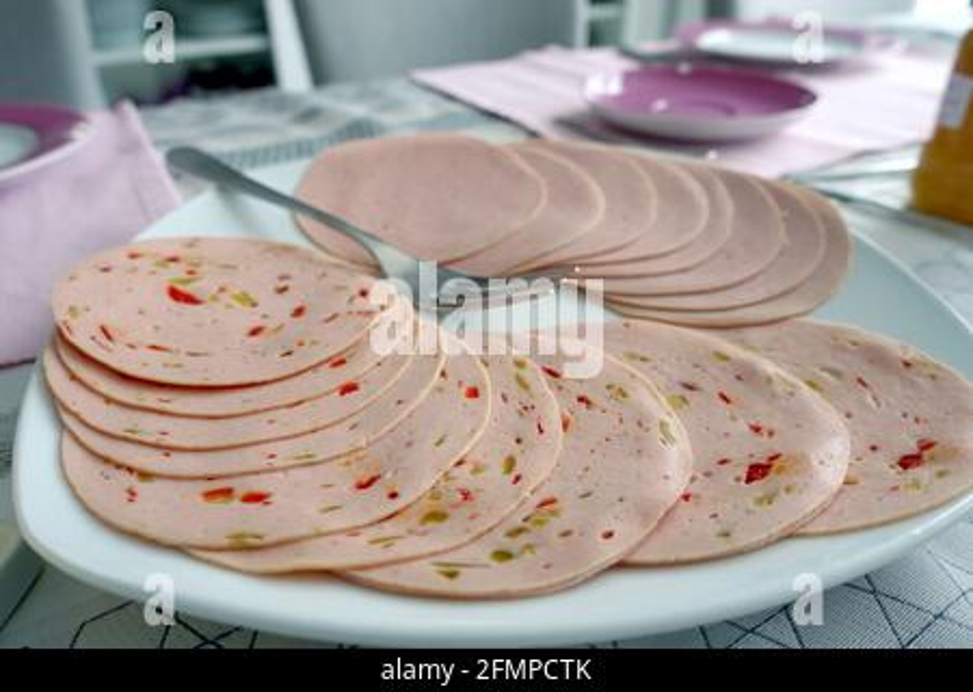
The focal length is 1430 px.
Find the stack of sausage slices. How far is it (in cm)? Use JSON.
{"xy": [593, 221], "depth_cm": 45.3}
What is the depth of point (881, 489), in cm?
33.4
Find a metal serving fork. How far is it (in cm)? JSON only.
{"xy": [370, 243], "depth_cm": 43.9}
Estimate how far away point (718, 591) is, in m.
0.31
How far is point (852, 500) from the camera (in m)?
0.33
